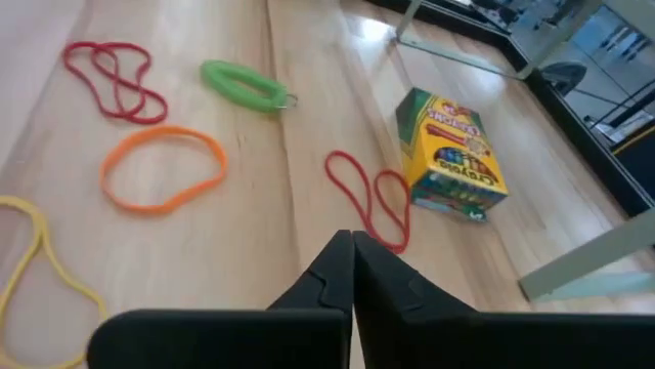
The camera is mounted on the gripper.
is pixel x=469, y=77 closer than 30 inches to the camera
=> Yes.
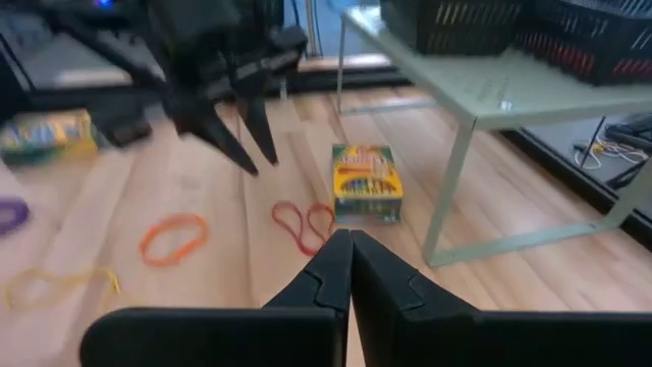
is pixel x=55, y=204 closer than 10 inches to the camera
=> No.
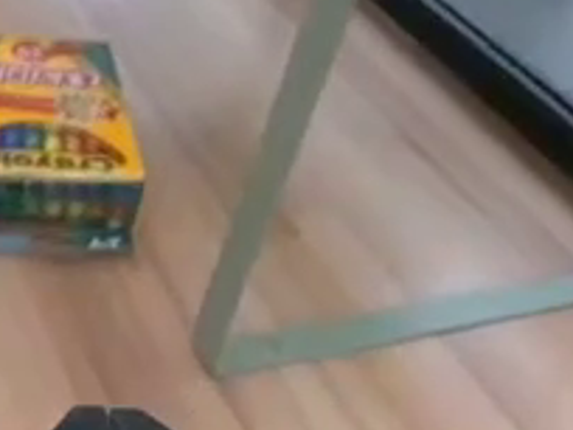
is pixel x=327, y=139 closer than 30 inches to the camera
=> Yes.
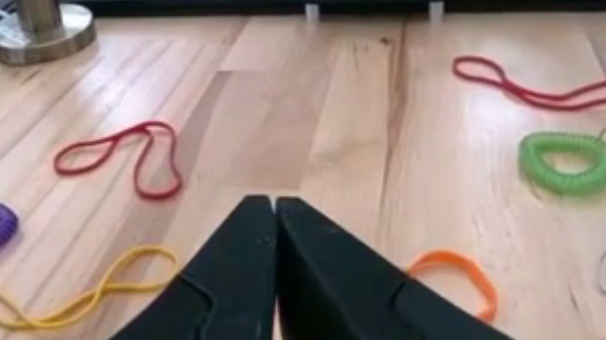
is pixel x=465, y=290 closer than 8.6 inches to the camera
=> No.
